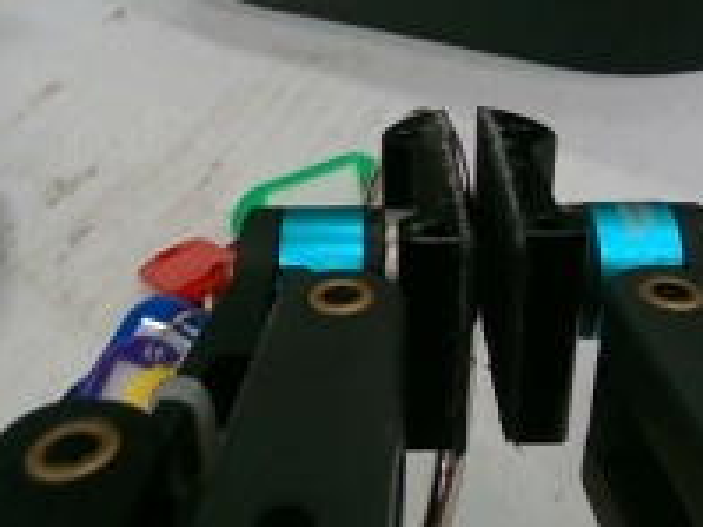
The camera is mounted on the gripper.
Input: How big is the depth gap between point (669, 19) and point (637, 440)? Report lengths in inches. Answer in JSON.
Output: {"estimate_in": 4.5}
Input: Determine whether point (641, 104) is positioned farther from the camera than point (139, 160). Answer in JSON.
Output: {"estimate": false}
Input: Which is nearer in depth, point (192, 40) or point (362, 136)? Answer in JSON.
Output: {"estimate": "point (362, 136)"}
Input: Next, the distance between point (641, 104) and point (192, 40). Report lengths in inches. Answer in JSON.
Output: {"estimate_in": 7.4}
Input: What's the depth of point (5, 206) in this frame? Report lengths in inches. Answer in JSON.
Output: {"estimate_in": 11.3}
Input: Please give distance of point (362, 136) from point (139, 160). Report lengths in inches. Answer in JSON.
Output: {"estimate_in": 3.4}
Input: distance point (669, 19) and point (637, 440)
Report lengths in inches. Answer in JSON.
Output: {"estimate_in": 5.9}
